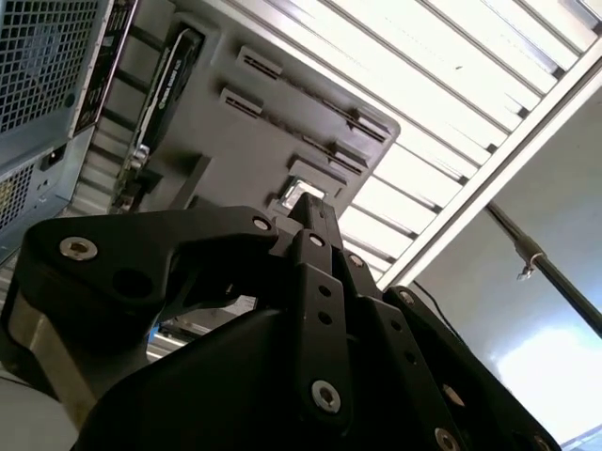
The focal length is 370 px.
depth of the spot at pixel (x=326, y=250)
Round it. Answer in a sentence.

That's 0.12m.

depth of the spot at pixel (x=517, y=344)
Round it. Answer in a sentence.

That's 1.65m.

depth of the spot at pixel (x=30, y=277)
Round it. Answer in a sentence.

That's 0.07m.

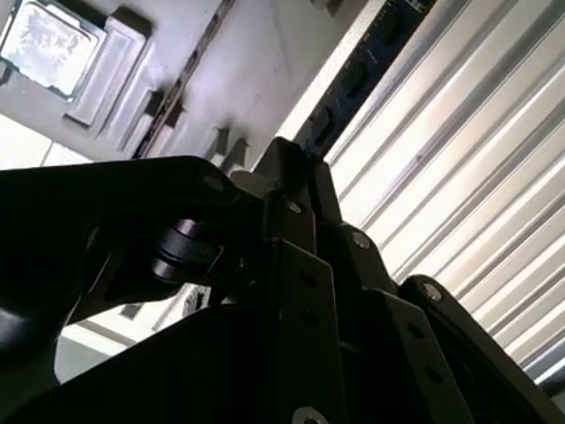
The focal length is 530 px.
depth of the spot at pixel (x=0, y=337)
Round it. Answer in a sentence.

That's 0.07m.

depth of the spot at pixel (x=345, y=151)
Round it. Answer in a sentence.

That's 0.27m.

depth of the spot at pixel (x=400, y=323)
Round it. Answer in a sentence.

That's 0.09m.

